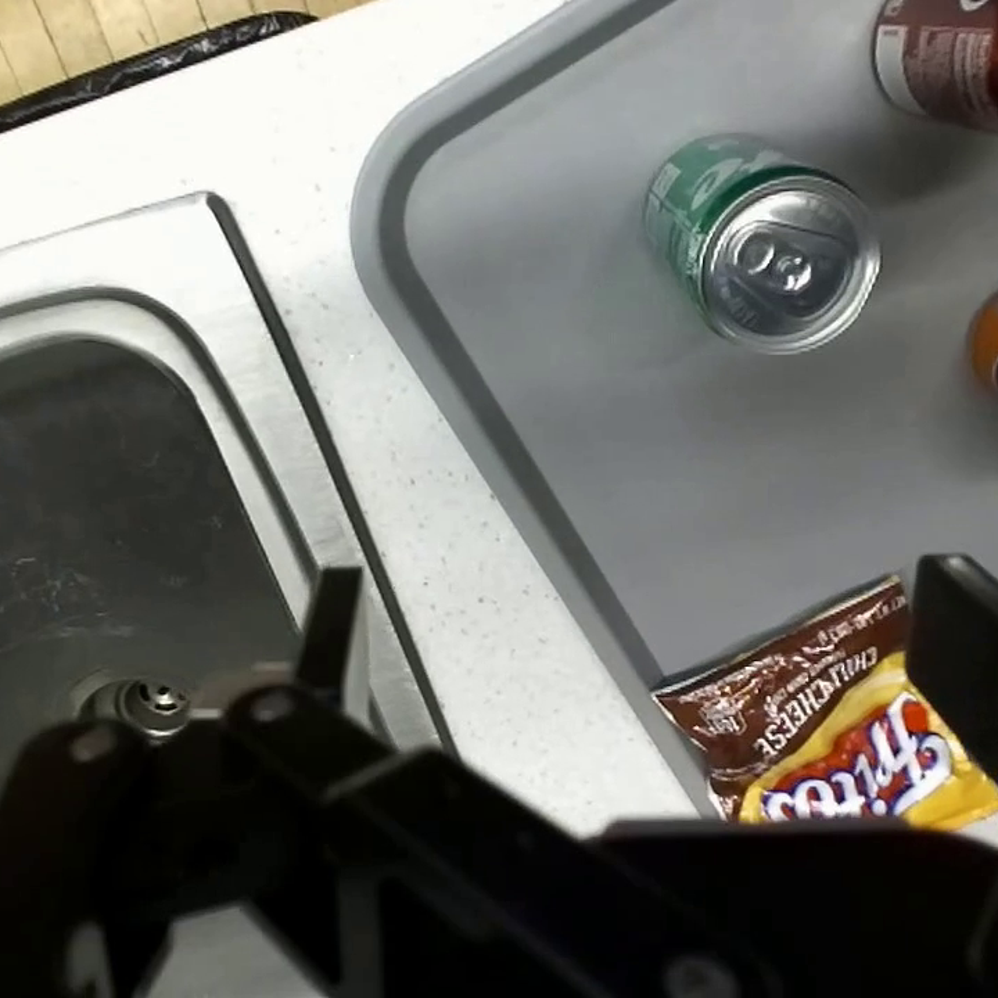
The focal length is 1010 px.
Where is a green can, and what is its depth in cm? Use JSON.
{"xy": [763, 230], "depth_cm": 30.0}
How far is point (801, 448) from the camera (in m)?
0.440
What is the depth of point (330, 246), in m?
0.406
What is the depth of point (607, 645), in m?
0.467
